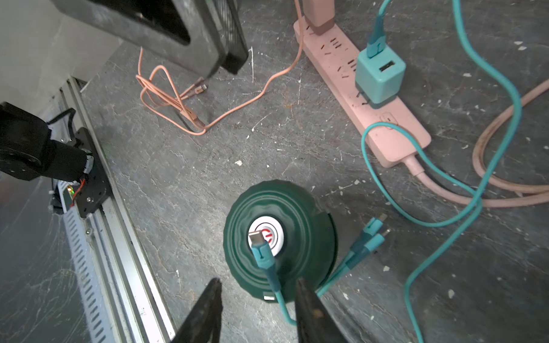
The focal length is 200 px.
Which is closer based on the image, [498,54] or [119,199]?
[498,54]

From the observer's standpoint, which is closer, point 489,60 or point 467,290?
point 467,290

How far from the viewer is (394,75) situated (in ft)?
0.618

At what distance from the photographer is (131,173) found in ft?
1.147

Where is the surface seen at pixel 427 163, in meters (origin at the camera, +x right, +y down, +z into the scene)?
(0.148, -0.007, 0.210)

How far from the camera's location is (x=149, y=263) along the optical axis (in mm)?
291

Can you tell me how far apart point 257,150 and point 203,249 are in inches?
5.80

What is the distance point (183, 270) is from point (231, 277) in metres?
0.074

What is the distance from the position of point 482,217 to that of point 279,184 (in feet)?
0.652

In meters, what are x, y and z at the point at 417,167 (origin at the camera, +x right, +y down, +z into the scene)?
(0.141, -0.003, 0.213)

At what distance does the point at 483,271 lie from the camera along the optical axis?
19.3 centimetres

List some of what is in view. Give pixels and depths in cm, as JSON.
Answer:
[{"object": "power strip", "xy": [346, 86], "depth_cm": 24.7}, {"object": "teal plug cube", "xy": [379, 73], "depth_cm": 19.2}]

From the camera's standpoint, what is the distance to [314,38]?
0.915 ft

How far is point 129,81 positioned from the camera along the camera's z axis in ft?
1.399

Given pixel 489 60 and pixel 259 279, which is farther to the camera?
pixel 489 60

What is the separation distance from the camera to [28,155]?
279 mm

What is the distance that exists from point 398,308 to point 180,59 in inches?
10.17

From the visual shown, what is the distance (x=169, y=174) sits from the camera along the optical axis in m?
0.324
